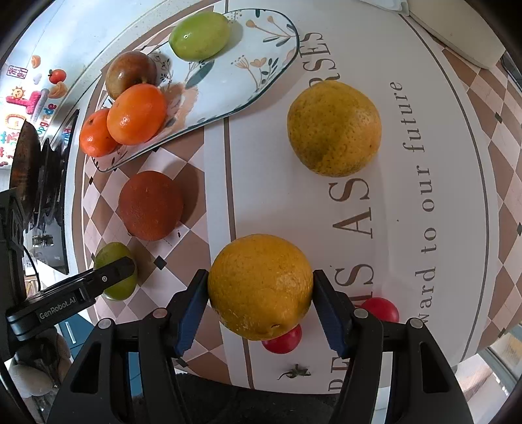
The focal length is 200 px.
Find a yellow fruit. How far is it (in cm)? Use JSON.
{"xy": [260, 279], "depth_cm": 8.9}
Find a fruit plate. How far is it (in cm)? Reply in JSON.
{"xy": [204, 92], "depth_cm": 15.5}
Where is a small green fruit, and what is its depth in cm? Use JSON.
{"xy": [115, 250], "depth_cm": 16.3}
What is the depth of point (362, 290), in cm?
12.5
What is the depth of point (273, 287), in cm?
8.8
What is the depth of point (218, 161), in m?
0.158
